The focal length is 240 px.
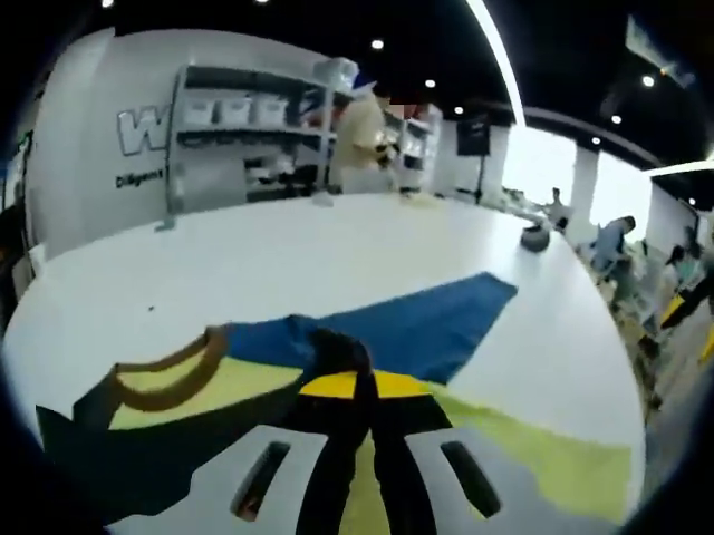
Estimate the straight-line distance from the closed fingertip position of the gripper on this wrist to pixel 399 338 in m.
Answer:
0.119

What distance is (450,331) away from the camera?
0.820 ft

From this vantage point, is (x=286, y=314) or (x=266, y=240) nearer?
(x=286, y=314)

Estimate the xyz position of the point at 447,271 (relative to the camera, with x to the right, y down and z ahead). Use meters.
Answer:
(0.158, 0.006, 0.417)

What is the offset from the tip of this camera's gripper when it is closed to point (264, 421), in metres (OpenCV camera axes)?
(-0.065, 0.057, 0.006)

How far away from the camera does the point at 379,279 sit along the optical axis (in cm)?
36.2

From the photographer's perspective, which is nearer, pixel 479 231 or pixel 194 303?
pixel 194 303

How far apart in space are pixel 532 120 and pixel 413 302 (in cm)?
593.1

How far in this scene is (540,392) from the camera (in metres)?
0.160

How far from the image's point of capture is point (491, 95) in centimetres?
347.2

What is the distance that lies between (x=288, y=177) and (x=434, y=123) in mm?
3730

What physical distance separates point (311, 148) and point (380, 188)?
1766 mm

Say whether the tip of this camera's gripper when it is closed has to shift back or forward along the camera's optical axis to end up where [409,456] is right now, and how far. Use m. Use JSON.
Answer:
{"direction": "back", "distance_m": 0.075}

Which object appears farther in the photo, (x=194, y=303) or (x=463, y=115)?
(x=463, y=115)

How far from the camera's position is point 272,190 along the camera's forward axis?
6.463 ft

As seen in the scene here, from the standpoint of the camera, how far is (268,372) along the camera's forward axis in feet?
0.566

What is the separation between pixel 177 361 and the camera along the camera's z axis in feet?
0.509

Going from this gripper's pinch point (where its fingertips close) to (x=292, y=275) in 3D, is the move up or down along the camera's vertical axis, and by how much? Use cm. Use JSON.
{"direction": "up", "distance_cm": 3.9}

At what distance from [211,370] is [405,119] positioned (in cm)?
394.0

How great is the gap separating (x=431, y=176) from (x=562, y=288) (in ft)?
15.865

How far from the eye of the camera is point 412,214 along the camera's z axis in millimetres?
901

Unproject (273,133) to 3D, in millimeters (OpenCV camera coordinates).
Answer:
(-876, -1342, 1976)

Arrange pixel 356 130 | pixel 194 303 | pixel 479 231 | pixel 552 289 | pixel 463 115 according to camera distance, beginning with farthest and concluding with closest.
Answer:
pixel 463 115 → pixel 356 130 → pixel 479 231 → pixel 552 289 → pixel 194 303

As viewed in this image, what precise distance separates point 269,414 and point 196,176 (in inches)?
66.14

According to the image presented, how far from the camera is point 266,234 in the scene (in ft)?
1.704

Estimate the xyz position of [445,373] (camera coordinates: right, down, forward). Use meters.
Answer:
(0.076, 0.096, 0.190)

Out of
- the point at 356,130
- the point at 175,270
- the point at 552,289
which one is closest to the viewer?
the point at 175,270
